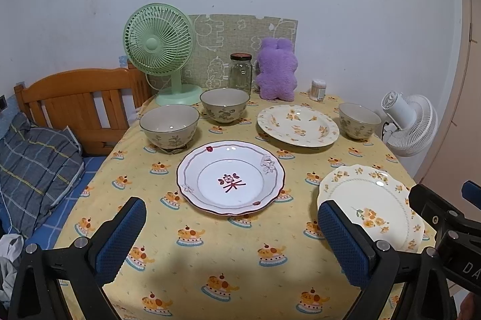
Identify whichever of the small container at pixel x=241, y=72 and the floral plate at pixel x=298, y=125 lies farther from the camera. Answer in JSON. -> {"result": "small container"}
Does the pink-rimmed plate at pixel x=229, y=177 fit in 30 cm of space side to side? Answer in JSON. -> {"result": true}
Say the depth of the purple plush toy. I need it in centimetres. Answer in JSON. -> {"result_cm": 63.0}
What depth does the camera see the pink-rimmed plate at pixel x=229, y=177 at, in centimetres? Answer in JSON. -> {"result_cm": 36.2}
